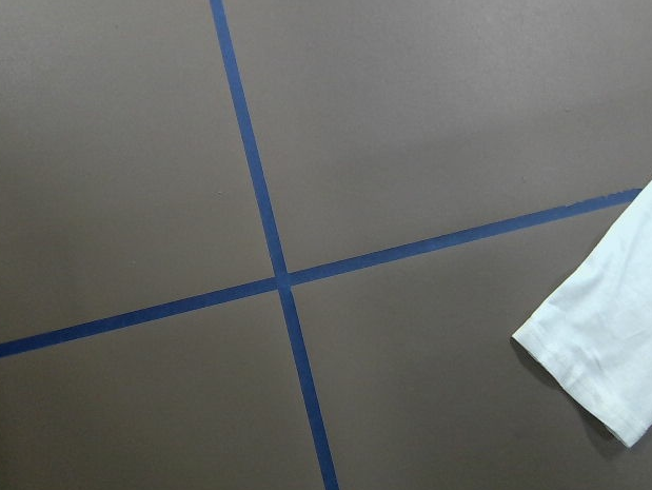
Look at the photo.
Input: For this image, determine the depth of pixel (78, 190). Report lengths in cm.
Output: Pixel (78, 190) sits about 37.2 cm away.
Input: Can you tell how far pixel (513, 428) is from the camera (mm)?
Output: It's roughly 368 mm from the lens.
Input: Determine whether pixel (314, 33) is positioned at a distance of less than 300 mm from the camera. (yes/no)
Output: No.
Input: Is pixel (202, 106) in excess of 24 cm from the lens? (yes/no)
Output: Yes.
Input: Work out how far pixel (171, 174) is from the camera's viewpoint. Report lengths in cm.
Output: Looks like 37.8 cm.
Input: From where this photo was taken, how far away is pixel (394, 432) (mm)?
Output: Roughly 363 mm from the viewpoint.
